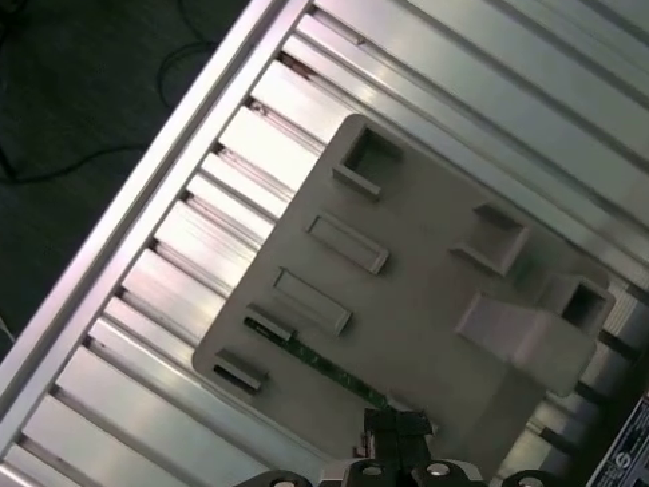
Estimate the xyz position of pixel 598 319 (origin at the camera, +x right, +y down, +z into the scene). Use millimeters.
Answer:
(170, 47, 317)

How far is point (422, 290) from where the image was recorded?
35.7 centimetres

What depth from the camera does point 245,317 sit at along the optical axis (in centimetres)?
34.2

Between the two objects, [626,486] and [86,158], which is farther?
[86,158]

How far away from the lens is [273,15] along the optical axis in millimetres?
377

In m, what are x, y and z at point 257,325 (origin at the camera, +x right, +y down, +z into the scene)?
(-0.042, 0.052, 0.341)

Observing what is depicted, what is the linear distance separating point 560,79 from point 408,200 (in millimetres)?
141

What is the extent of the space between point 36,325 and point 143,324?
0.07m

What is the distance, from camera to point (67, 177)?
1217 millimetres

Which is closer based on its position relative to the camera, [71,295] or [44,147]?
[71,295]

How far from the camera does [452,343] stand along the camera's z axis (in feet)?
1.17

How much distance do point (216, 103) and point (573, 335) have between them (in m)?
0.28

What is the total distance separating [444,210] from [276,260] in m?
0.12

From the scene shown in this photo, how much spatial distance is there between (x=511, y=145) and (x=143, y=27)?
1.09 metres

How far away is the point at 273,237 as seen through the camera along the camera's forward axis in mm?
362

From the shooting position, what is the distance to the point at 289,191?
37.2 cm

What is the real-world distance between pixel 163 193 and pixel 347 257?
0.14 meters

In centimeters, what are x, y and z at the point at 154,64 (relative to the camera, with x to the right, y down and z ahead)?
(-38.2, -40.4, 121.3)

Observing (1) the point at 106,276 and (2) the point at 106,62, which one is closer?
(1) the point at 106,276

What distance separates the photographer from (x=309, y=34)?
37.2 centimetres

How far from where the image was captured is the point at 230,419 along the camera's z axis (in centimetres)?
37.0
